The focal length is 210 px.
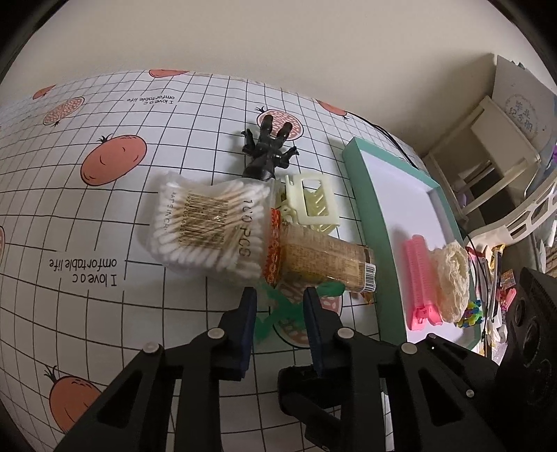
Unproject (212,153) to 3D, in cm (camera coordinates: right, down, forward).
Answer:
(-6.1, -8.1, 18.4)

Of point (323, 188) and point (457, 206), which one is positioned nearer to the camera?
point (323, 188)

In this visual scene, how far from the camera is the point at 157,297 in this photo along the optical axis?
0.118 metres

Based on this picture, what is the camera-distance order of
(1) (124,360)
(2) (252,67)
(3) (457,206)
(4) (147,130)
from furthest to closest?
(3) (457,206) > (2) (252,67) > (4) (147,130) > (1) (124,360)

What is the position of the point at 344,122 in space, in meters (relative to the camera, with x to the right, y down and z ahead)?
(0.115, -0.202, 0.318)

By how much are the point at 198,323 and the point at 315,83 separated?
0.425 m

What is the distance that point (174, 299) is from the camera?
0.122 meters

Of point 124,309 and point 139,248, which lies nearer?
point 124,309

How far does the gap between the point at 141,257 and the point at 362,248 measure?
6.42 inches

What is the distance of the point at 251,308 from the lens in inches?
3.94

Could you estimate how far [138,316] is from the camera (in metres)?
0.108

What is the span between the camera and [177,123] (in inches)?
7.30

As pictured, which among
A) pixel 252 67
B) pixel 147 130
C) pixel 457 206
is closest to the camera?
pixel 147 130

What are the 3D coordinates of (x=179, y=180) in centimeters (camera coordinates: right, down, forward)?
(-6.3, -3.8, 12.4)

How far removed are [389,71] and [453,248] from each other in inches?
14.16

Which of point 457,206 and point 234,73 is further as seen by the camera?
point 457,206

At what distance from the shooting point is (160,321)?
0.370ft

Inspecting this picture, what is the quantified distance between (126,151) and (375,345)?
9.12 inches

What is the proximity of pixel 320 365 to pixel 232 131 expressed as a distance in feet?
0.729

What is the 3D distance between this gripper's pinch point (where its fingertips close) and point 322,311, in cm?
4.1

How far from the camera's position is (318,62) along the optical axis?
28.4cm

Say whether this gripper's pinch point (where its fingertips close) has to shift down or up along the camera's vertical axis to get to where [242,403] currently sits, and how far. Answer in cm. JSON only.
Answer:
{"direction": "down", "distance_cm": 7.1}

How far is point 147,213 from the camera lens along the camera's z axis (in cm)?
13.8

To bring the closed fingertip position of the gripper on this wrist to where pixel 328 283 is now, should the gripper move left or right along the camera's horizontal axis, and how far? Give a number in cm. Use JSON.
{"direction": "right", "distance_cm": 3.4}

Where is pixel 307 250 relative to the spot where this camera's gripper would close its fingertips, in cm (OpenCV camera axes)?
(1.9, -2.8, 0.5)

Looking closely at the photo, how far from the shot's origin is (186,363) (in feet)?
0.201

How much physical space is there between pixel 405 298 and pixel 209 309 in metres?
0.191
